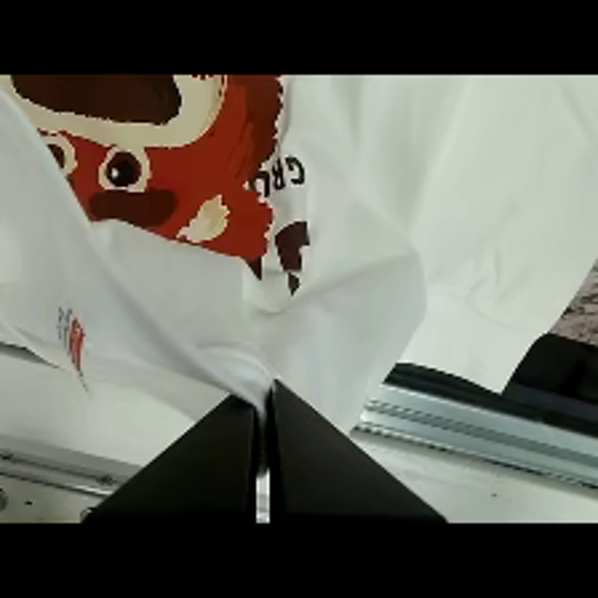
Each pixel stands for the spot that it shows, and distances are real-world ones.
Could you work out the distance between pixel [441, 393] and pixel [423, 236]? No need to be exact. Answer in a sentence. My estimate is 0.12 m.
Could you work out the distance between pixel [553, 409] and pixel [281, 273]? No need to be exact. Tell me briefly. Around 0.23 m, point to point.
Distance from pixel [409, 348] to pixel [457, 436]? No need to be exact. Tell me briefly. Somewhere around 0.08 m.
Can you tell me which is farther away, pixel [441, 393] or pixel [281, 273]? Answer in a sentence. Pixel [441, 393], it's more distant.
